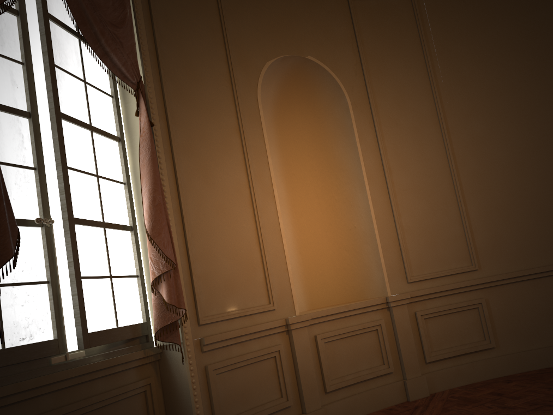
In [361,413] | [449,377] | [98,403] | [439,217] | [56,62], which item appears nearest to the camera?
[98,403]

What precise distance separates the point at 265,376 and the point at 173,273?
3.46ft

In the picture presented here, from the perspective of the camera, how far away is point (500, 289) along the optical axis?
4.34 meters

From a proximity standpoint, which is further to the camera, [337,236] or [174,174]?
[337,236]

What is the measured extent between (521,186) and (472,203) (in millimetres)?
490

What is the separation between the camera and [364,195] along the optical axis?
4375 mm

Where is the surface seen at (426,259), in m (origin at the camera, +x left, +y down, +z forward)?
(-1.37, 0.47, 4.34)

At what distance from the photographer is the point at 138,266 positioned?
3211 mm

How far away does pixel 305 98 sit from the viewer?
4.73 m

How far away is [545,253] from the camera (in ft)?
14.3

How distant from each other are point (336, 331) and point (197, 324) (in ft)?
4.10

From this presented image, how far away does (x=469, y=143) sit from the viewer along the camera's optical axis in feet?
15.1

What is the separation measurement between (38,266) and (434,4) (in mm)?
4305

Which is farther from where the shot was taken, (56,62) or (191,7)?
(191,7)

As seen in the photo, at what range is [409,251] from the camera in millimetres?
4322

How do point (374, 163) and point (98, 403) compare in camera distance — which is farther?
point (374, 163)

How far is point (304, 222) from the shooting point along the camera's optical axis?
455 centimetres

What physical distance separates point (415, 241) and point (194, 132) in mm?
2186

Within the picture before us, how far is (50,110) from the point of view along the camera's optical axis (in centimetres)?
280

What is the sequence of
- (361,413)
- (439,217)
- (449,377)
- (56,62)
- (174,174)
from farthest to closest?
(439,217)
(449,377)
(361,413)
(174,174)
(56,62)

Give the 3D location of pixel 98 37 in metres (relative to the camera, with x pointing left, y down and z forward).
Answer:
(1.10, -1.06, 3.12)

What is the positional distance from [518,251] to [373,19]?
8.61ft

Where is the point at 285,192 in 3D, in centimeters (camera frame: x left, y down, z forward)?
(-9, -14, 452)
